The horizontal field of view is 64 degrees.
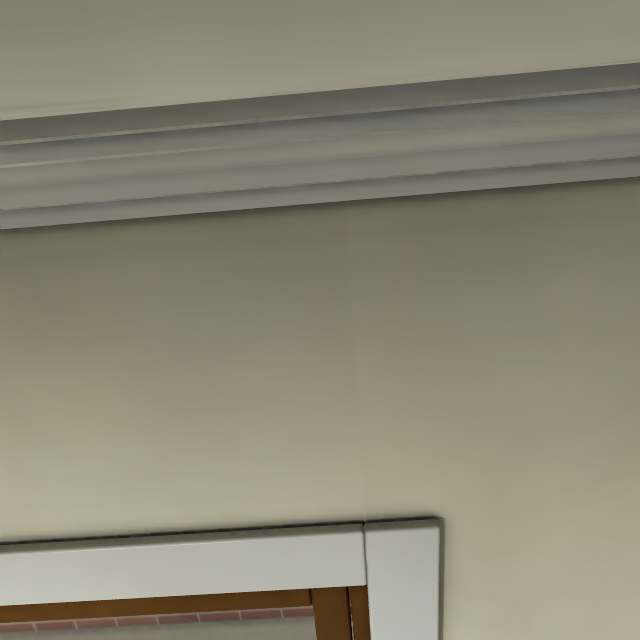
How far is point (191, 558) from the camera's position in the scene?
1.408 ft

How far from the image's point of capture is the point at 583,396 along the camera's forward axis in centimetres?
38.2

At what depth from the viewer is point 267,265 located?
34.2 cm

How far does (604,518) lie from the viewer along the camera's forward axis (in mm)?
429

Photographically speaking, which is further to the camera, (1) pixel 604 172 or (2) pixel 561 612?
(2) pixel 561 612

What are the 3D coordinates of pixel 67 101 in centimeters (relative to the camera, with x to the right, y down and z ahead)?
(-4.7, -4.0, 9.4)

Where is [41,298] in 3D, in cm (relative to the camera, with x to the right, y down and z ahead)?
(-19.2, -1.5, 35.2)

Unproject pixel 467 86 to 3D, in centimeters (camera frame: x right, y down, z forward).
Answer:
(7.3, -11.6, 25.3)

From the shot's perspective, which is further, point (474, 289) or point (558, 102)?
point (474, 289)

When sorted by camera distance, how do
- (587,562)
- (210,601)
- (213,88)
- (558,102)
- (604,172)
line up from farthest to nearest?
(210,601), (587,562), (604,172), (558,102), (213,88)

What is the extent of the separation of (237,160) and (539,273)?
0.689ft

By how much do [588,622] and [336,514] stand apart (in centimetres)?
27.2

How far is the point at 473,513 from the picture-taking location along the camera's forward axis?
0.427 meters

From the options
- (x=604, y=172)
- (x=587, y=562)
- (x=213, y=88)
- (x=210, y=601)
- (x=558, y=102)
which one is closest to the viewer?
(x=213, y=88)

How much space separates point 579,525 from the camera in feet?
1.418

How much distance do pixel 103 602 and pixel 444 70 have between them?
1.788 ft

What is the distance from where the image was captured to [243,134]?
27.3cm

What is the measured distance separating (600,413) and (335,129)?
0.291 meters

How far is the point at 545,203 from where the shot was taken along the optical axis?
0.325m

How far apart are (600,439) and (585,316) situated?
0.357 feet

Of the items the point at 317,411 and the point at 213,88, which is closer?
the point at 213,88

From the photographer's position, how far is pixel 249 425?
393 mm

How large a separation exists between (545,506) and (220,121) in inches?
15.17
